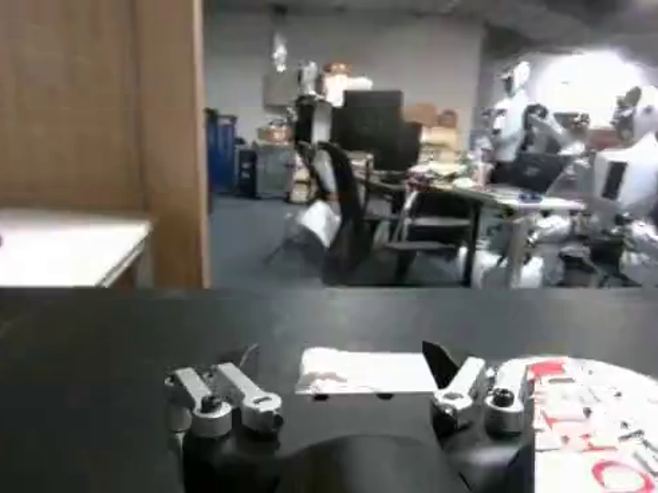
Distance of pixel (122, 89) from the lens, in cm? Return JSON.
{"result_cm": 123.2}
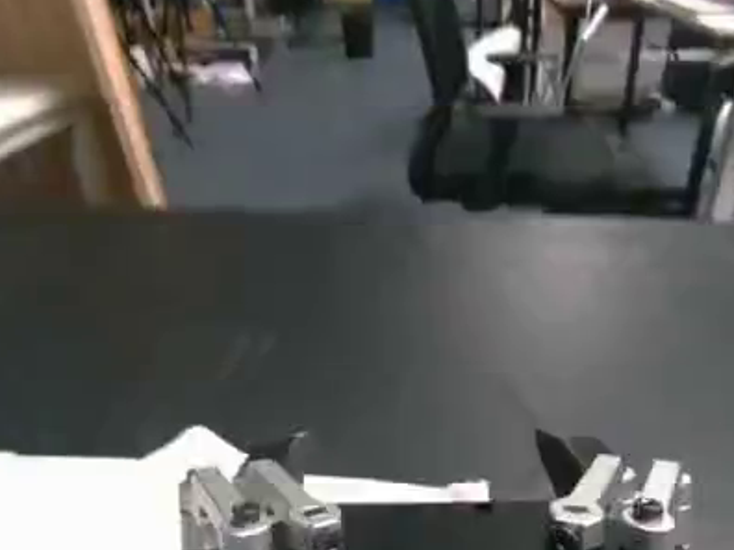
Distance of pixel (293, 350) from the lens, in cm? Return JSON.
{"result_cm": 39.6}
